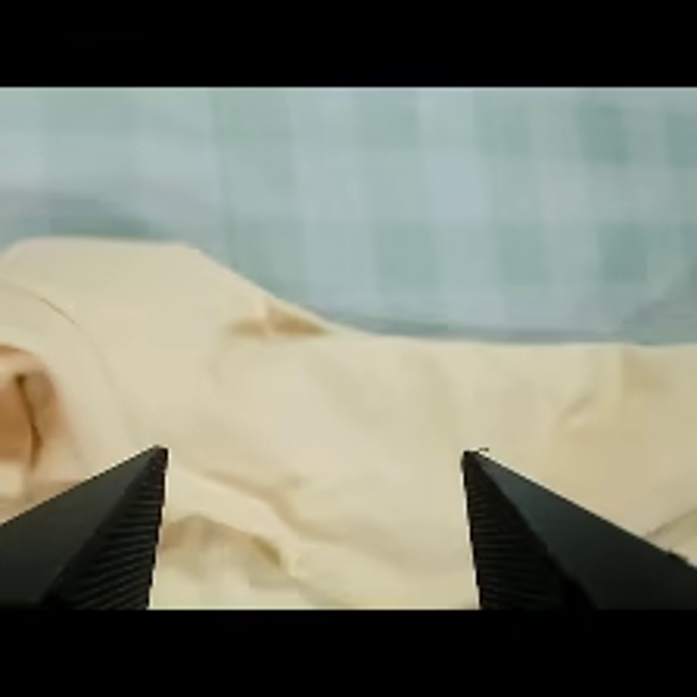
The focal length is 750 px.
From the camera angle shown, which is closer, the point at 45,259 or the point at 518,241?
the point at 45,259

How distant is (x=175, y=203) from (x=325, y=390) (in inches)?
4.49

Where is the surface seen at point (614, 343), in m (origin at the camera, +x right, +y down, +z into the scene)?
(0.176, -0.010, 0.455)

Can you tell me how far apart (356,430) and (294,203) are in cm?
11.7

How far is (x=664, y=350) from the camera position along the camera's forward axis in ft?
1.55

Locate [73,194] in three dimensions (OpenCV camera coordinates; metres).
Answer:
(-0.109, -0.072, 0.324)

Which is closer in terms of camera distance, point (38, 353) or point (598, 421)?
point (38, 353)

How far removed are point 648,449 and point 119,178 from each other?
1.127 feet

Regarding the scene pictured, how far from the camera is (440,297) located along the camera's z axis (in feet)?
1.33

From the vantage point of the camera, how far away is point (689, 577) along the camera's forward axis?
8.1 centimetres

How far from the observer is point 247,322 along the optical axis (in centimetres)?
35.0

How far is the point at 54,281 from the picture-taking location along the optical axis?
314 millimetres

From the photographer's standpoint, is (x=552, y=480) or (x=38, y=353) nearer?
(x=38, y=353)

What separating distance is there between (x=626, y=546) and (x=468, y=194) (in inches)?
13.97

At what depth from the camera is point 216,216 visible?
13.87 inches

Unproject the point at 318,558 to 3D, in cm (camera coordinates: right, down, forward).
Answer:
(-0.3, 9.5, 35.7)

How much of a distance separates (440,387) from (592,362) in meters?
0.11

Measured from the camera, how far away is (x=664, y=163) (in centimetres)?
49.2

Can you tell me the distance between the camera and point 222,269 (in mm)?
349

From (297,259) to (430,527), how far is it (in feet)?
0.50

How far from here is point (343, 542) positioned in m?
0.36
